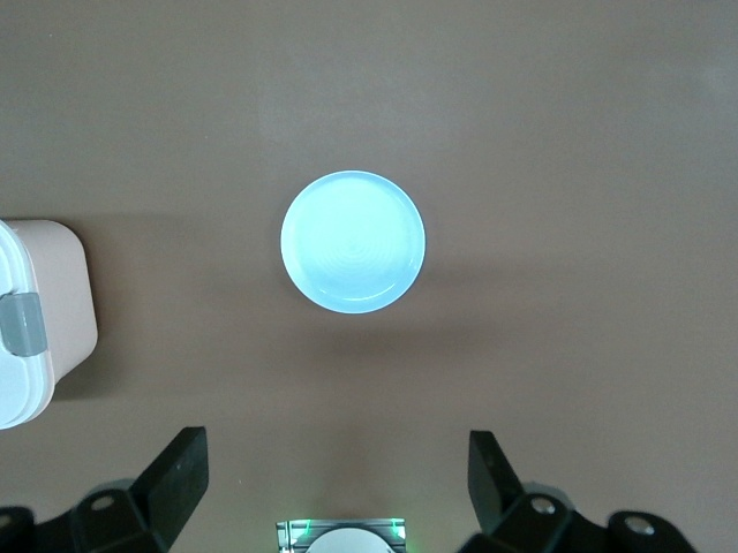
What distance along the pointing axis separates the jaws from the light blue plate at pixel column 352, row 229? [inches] 16.9
